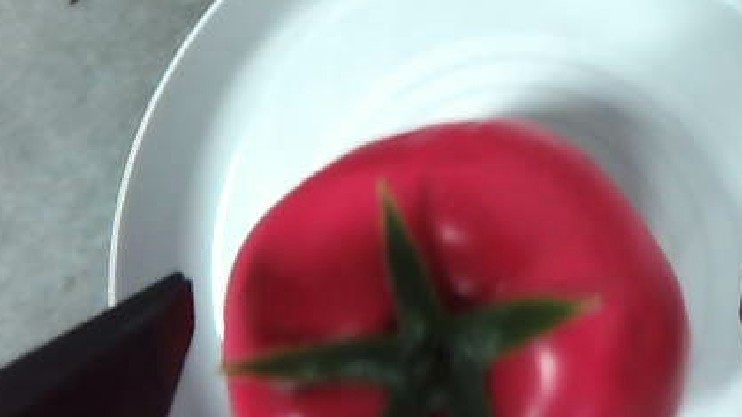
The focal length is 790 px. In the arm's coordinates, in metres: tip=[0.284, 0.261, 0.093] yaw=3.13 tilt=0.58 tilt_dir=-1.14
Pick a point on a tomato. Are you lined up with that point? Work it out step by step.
Tomato: pixel (454, 326)
Spot straight below the gripper: (481, 294)
Error right in the picture ~ -0.004 m
Error up in the picture ~ -0.005 m
Picture right, in the arm's axes = (cos(yaw), sin(yaw)) = (cos(3.13), sin(3.13)) = (-1.000, 0.012)
Picture up, in the arm's axes = (-sin(yaw), cos(yaw)) = (-0.012, -1.000)
Move = error right * picture right + error up * picture up = -0.004 * (-1.000, 0.012) + (-0.005) * (-0.012, -1.000) = (0.004, 0.005) m
Target = tip + move = (0.284, 0.261) + (0.004, 0.005) = (0.288, 0.266) m
Distance to move = sqrt(0.004**2 + 0.005**2) = 0.006 m
Lined up (within 0.02 m)? 0.006 < 0.02, so yes
